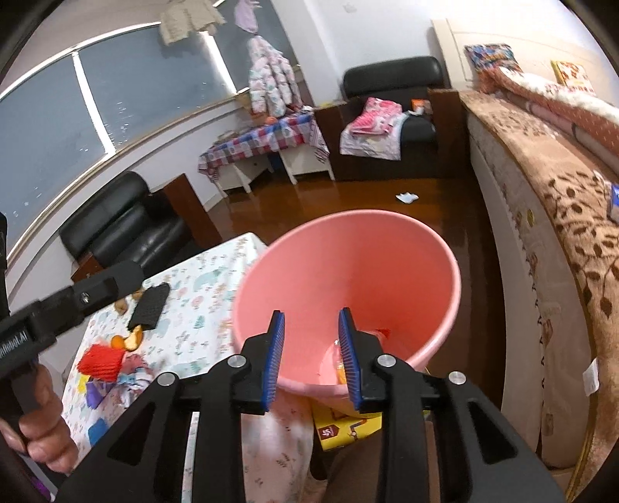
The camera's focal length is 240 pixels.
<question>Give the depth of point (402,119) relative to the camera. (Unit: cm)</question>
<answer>119.0 centimetres</answer>
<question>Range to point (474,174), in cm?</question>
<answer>112.7 centimetres</answer>
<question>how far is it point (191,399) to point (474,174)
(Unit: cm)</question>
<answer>156.9 centimetres</answer>
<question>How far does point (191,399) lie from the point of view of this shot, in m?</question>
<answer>0.062 metres</answer>
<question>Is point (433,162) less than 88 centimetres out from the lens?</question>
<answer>no</answer>
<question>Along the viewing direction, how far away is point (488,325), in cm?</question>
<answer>58.3 centimetres</answer>
